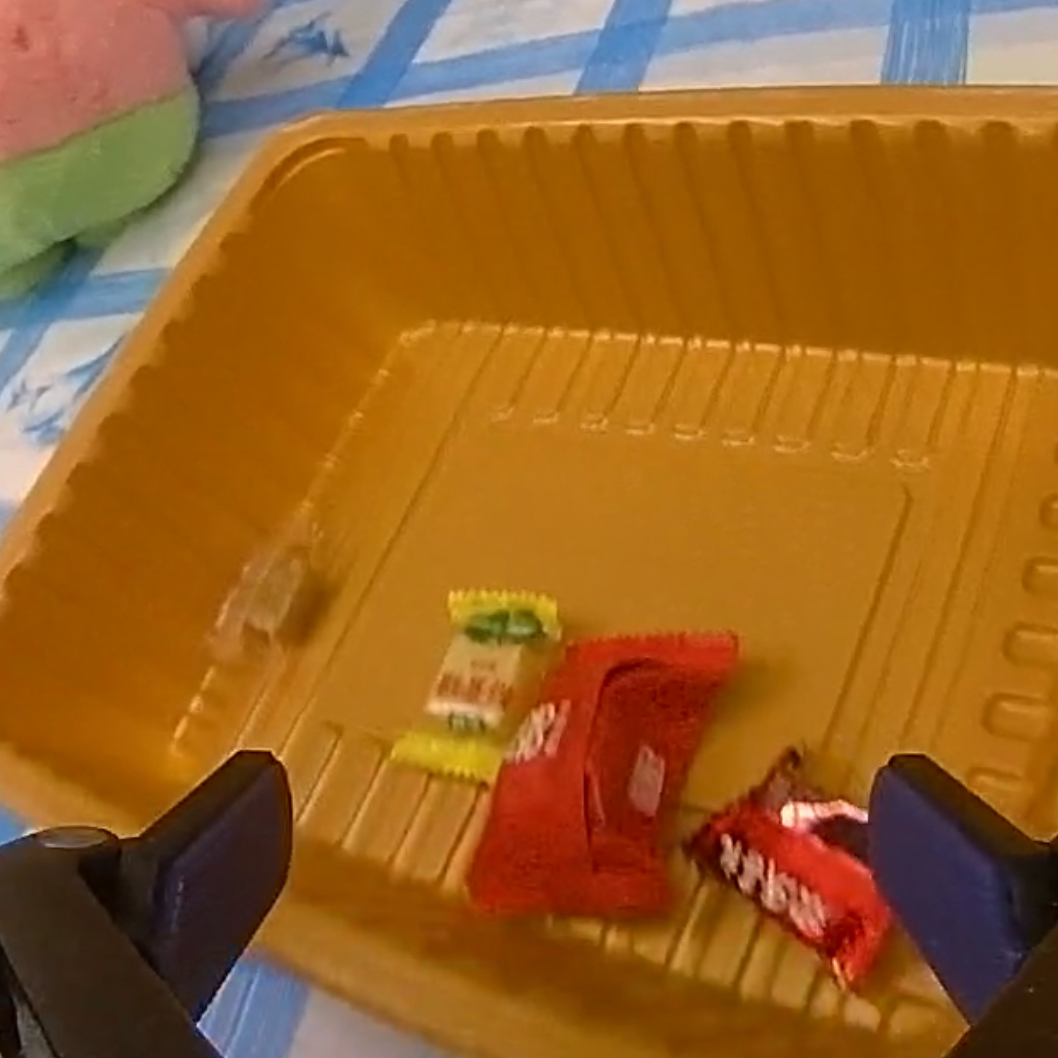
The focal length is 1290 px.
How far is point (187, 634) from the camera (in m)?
0.339
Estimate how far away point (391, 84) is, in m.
0.514
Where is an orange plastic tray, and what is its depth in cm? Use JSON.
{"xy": [844, 379], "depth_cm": 31.6}
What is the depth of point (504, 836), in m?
0.254
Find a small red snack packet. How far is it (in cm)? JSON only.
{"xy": [598, 757], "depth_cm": 25.1}
